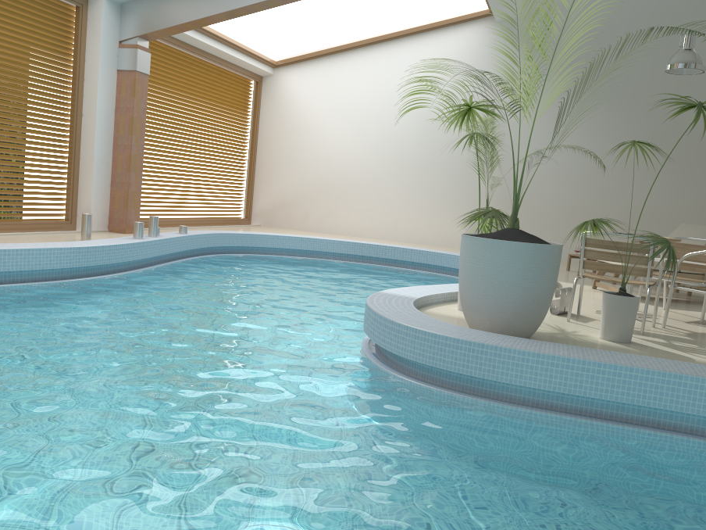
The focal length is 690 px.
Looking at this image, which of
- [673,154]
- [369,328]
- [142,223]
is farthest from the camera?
[673,154]

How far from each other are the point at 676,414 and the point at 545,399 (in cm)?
68

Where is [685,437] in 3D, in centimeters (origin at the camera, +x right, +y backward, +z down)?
(174, -367, 90)

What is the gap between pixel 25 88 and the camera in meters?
8.37

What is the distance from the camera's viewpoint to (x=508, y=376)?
390 centimetres

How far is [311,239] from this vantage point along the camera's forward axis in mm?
11098

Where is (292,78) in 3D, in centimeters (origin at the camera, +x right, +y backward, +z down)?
(-121, -1380, -371)

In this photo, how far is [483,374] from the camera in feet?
13.0

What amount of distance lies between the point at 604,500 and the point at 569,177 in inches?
407

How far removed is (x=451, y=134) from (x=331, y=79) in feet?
8.58

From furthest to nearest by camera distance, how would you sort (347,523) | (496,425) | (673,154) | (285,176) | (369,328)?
1. (285,176)
2. (673,154)
3. (369,328)
4. (496,425)
5. (347,523)

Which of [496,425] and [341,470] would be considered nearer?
[341,470]

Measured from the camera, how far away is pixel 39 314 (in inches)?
199

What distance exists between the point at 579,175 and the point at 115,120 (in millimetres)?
7816

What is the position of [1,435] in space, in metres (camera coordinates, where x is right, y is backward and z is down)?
(-1.42, -2.77, 0.69)

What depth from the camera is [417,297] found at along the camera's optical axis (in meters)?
5.49

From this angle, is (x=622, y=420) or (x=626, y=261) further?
(x=626, y=261)

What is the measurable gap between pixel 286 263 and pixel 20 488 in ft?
25.7

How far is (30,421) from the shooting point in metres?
2.95

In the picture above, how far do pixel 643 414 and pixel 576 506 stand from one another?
1359 millimetres

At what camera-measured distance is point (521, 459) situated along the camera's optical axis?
3.11 m

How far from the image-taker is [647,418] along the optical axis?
12.5ft

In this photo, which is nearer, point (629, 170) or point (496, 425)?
point (496, 425)
